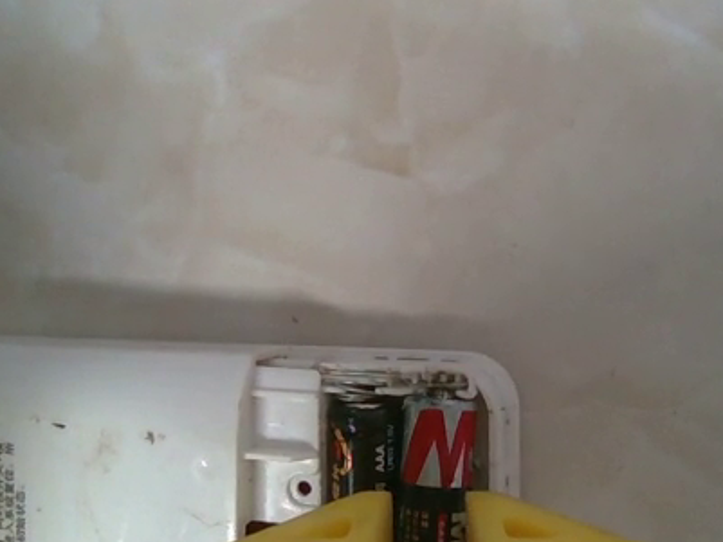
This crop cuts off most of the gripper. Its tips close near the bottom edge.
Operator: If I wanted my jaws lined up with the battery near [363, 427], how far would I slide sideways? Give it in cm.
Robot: 0.9 cm to the left
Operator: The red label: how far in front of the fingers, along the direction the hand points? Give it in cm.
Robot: around 0.5 cm
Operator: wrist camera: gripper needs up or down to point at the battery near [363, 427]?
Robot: up
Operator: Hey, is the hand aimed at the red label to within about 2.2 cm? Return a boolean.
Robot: true
